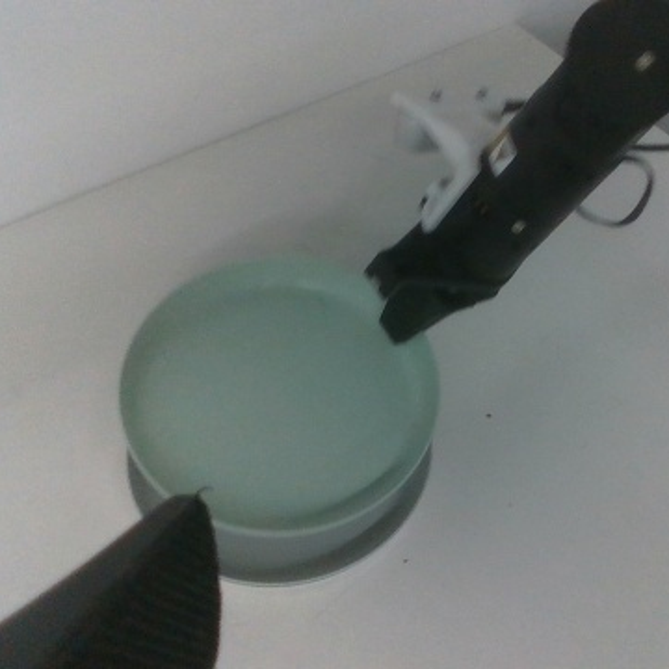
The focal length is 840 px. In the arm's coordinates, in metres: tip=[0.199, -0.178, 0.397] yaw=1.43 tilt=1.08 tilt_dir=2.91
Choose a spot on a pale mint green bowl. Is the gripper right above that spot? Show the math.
Pale mint green bowl: pixel (281, 402)
Where the gripper would land: below the image
Offset right in the image ≈ -0.052 m
Offset up in the image ≈ 0.235 m
Image right, in the arm's axes = (cos(yaw), sin(yaw)) = (cos(1.43), sin(1.43)) = (0.140, 0.990)
Image up, in the arm's axes = (-sin(yaw), cos(yaw)) = (-0.990, 0.140)
Move = offset right × image right + offset up × image up = -0.052 × (0.140, 0.990) + 0.235 × (-0.990, 0.140) = (-0.240, -0.019) m
Target = tip + move = (0.199, -0.178) + (-0.240, -0.019) = (-0.041, -0.197) m
Distance to move = √((-0.240)² + (-0.019)²) = 0.241 m
Lined up (within 0.02 m)? 0.241 ≥ 0.02, so no
